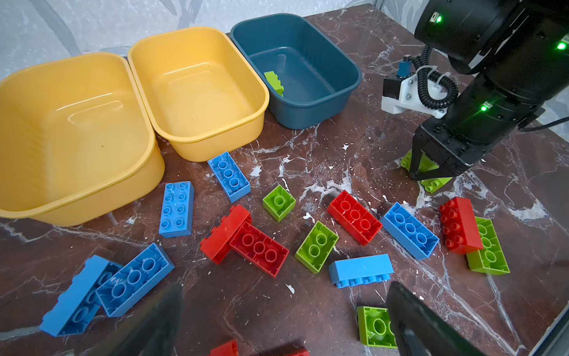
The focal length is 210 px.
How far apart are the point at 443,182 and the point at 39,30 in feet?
2.391

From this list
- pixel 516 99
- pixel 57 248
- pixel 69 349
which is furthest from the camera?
pixel 57 248

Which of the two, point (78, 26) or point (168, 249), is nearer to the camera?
point (168, 249)

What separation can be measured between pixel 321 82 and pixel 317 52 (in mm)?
55

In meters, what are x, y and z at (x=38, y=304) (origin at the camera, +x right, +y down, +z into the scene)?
(-0.261, 0.125, 0.220)

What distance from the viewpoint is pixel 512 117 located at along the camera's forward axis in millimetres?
193

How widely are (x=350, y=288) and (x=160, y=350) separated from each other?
8.61 inches

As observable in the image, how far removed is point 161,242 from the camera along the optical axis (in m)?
0.258

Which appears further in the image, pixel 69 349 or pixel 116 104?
pixel 116 104

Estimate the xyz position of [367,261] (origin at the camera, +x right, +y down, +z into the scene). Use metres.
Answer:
(0.094, 0.088, 0.234)

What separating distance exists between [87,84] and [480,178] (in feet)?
2.182

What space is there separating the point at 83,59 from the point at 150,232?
0.280 metres

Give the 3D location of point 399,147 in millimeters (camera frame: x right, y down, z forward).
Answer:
(201, -50, 362)

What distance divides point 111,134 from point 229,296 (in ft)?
0.976

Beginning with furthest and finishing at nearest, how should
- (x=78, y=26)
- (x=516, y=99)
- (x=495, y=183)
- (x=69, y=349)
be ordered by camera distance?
(x=78, y=26)
(x=495, y=183)
(x=69, y=349)
(x=516, y=99)

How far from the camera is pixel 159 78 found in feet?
1.278

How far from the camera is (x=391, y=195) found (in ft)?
1.028

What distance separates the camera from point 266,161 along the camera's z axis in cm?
32.8

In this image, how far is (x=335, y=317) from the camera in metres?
0.233

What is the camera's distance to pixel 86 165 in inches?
11.72

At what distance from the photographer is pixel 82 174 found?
0.290 metres

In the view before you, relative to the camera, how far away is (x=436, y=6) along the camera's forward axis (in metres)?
0.182
